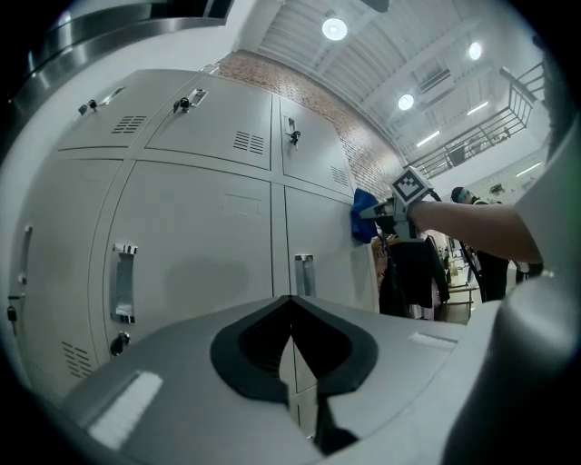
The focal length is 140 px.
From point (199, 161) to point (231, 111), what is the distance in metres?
0.212

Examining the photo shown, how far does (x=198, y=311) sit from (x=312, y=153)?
465 mm

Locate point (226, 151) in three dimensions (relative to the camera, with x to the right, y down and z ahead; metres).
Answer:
(-0.133, -0.165, 0.243)

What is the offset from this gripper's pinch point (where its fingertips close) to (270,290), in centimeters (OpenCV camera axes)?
(-4.2, 4.1, 9.8)

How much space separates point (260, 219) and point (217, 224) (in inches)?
2.92

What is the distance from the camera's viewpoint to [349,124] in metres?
2.547

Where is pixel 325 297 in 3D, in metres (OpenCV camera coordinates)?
(0.069, 0.133, 0.255)

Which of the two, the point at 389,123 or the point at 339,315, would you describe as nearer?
the point at 339,315

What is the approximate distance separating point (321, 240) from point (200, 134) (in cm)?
35.0

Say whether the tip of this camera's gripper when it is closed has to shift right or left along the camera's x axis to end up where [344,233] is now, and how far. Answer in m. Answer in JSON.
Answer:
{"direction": "right", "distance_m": 0.129}

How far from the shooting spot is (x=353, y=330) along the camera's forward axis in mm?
56

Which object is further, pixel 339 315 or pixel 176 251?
pixel 176 251

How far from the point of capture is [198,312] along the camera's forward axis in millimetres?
150

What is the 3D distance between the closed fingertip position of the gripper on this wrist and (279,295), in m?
0.119

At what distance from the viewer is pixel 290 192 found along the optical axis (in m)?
0.291

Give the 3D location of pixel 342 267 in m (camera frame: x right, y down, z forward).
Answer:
(0.119, 0.084, 0.301)

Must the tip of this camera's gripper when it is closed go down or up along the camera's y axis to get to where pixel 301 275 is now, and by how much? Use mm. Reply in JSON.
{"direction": "down", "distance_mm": 28}

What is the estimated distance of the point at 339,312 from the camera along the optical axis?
7.6 centimetres

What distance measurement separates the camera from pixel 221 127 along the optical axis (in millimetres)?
254

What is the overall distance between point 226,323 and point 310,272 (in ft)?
0.681

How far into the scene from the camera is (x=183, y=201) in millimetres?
181

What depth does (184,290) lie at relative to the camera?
0.151m

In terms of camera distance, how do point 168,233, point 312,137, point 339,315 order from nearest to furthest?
1. point 339,315
2. point 168,233
3. point 312,137

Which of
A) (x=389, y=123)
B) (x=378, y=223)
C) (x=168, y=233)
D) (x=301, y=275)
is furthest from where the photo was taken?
(x=389, y=123)

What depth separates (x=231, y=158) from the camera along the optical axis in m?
0.244

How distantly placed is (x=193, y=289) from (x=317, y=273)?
0.698 ft
